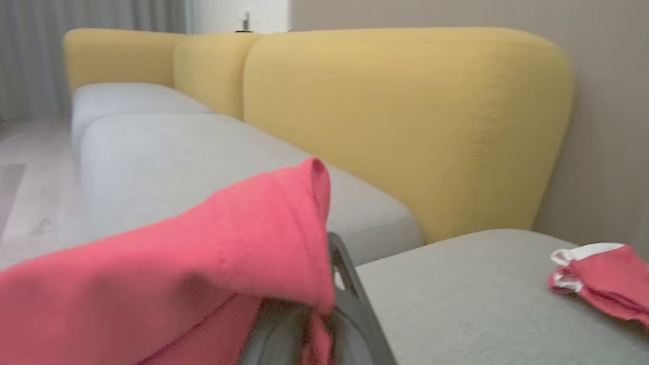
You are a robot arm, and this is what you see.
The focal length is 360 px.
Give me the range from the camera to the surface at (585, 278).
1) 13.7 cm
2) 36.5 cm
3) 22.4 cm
2) 36.5 cm

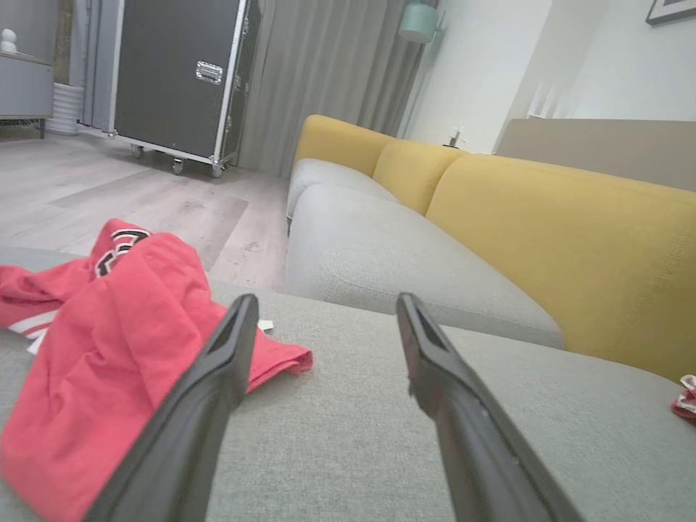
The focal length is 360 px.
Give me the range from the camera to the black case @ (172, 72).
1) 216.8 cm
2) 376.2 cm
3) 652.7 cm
1) 216.8 cm

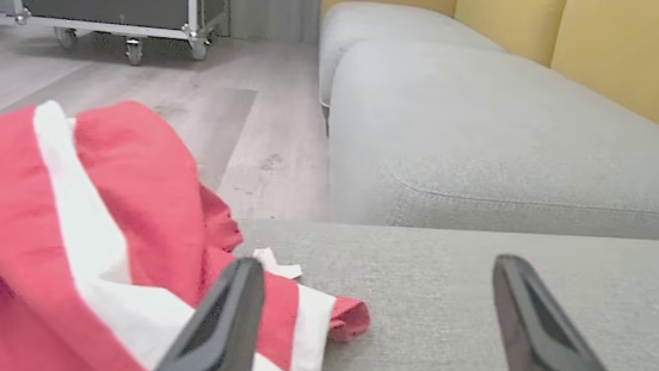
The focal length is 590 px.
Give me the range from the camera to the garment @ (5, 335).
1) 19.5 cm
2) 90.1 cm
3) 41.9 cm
1) 19.5 cm

